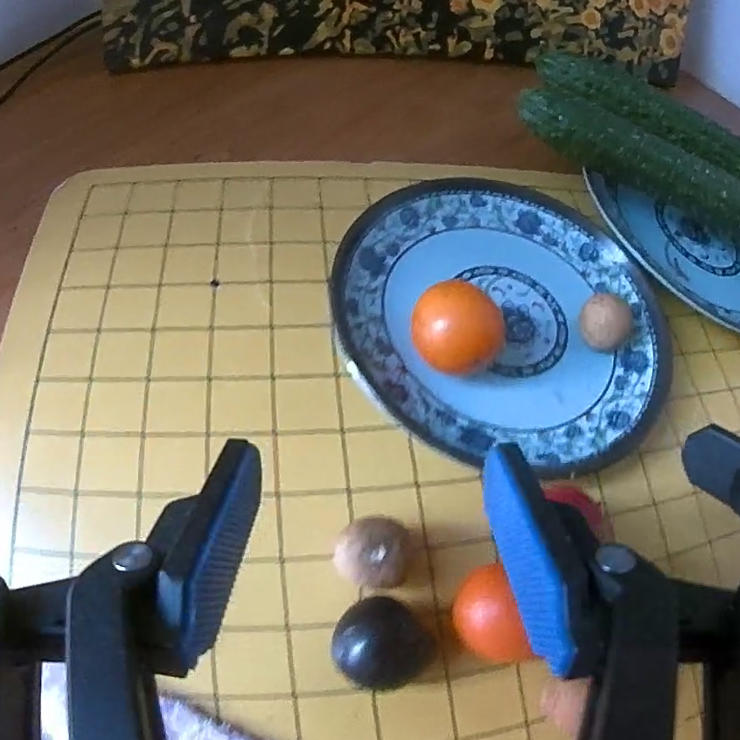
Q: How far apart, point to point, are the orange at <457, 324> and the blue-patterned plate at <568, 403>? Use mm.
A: About 60 mm.
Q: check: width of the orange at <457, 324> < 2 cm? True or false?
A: False.
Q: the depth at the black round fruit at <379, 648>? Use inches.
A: About 4.9 in.
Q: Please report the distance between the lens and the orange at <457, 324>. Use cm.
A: About 18.2 cm.
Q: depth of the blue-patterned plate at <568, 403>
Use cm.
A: About 19.9 cm.
